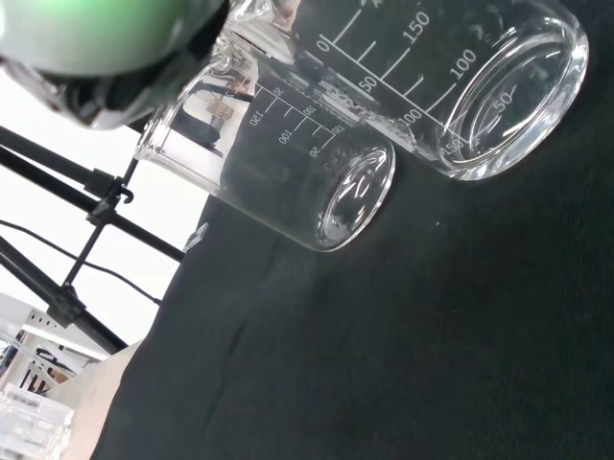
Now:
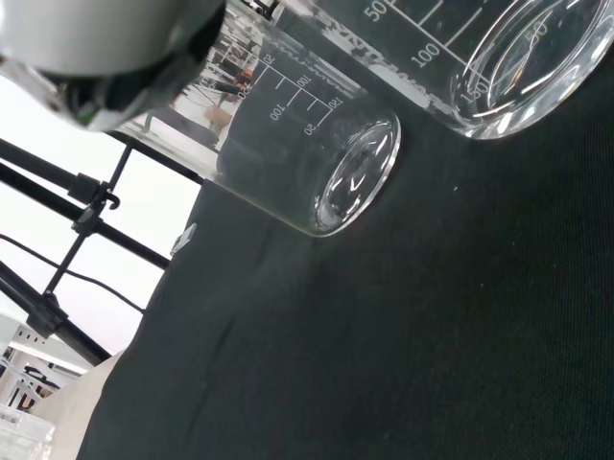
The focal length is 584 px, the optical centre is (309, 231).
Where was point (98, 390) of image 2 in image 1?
[117, 379]
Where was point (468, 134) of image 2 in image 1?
[451, 175]
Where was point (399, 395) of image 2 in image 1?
[386, 401]
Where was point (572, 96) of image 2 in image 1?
[534, 151]
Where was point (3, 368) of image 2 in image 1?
[15, 350]
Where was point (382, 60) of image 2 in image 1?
[374, 118]
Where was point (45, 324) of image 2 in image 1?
[64, 314]
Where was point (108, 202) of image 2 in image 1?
[123, 197]
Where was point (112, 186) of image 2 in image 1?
[126, 181]
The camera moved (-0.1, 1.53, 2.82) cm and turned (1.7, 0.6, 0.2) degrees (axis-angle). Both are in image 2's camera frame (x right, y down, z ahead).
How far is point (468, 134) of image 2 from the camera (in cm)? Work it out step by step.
In image 1: (451, 175)
Lens distortion: small
Without the rotation = (451, 175) rotated by (-1.7, -0.6, -0.2) degrees = (444, 192)
Disparity in y = 192 - 134 = 58 px
Pixels from centre = 192 - 231 = -39 px
Depth = (focal length * move down - pixels from centre * move ahead) / disparity = (584 * 1.53 - (-39) * 2.82) / 58 = (893.52 - (-109.98)) / 58 = 1003.5 / 58 = 17.3 cm
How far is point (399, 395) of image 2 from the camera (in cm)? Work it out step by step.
In image 1: (386, 401)
Lens distortion: small
Without the rotation = (386, 401) rotated by (-1.7, -0.6, -0.2) degrees = (381, 419)
Disparity in y = 419 - 395 = 24 px
Pixels from centre = 419 - 231 = 188 px
Depth = (focal length * move down - pixels from centre * move ahead) / disparity = (584 * 1.53 - 188 * 2.82) / 24 = (893.52 - 530.16) / 24 = 363.36 / 24 = 15.1 cm
